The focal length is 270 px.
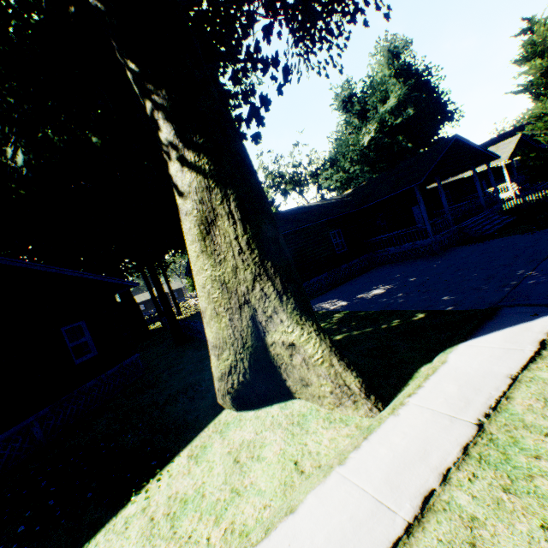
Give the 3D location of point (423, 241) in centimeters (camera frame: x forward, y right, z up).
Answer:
(1673, 913, 201)

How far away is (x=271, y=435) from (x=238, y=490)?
47.1 inches

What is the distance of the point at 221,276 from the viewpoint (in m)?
6.75

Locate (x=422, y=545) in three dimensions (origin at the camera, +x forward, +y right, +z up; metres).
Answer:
(2.72, 1.47, -2.69)

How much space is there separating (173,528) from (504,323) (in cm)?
752

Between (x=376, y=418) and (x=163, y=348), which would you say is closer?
(x=376, y=418)

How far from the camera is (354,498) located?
344 centimetres

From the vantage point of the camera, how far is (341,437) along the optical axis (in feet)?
15.3

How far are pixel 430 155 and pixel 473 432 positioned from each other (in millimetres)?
18805

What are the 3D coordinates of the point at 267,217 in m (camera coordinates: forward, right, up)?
(6.93, -0.16, 1.42)

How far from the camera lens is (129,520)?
15.0ft

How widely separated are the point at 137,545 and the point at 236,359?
3.42m

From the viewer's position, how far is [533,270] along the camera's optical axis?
881cm

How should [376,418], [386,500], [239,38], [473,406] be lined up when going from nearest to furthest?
[386,500] → [473,406] → [376,418] → [239,38]

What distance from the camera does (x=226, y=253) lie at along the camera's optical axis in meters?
6.70

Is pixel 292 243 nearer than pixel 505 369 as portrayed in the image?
No

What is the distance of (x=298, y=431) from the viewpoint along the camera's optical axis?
525 centimetres

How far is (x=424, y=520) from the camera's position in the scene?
9.59 feet

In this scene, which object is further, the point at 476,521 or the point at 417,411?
the point at 417,411

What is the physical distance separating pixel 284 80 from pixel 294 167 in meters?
41.0

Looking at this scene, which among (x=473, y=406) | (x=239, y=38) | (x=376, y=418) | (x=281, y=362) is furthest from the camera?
(x=239, y=38)

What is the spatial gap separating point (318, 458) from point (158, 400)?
7.11 metres

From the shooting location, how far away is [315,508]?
350cm
